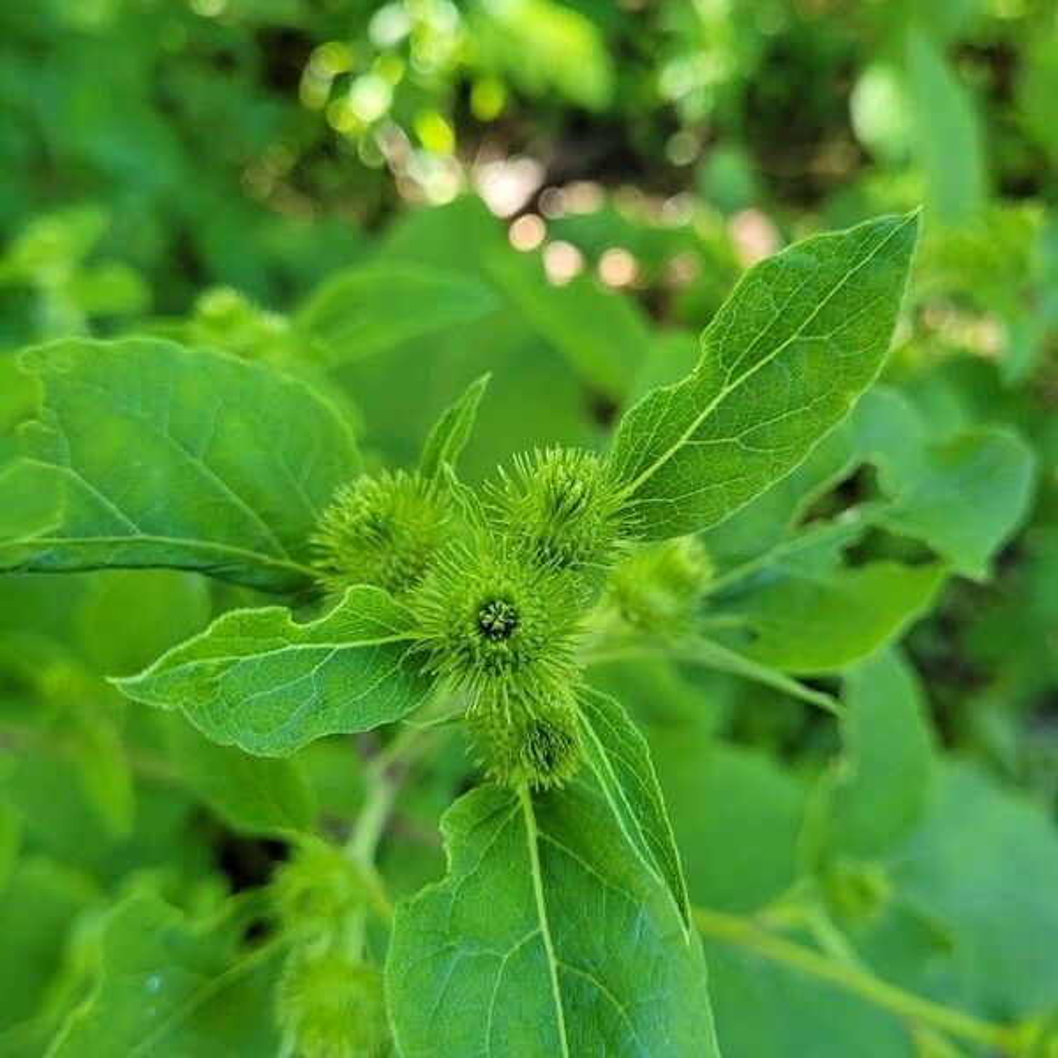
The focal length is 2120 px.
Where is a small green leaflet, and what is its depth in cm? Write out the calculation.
Position in the image: (545, 940)
Endpoints: (404, 901), (704, 990)
Size in the image = √((704 - 404)² + (990 - 901)²) = 313 px
Actual size ≈ 3.8 cm
Depth = focal length × actual size / size in the image = 2120 × 3.8 / 313 = 25.7 cm
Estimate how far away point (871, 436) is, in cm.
33.0
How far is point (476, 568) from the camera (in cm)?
25.1
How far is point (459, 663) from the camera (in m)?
0.248
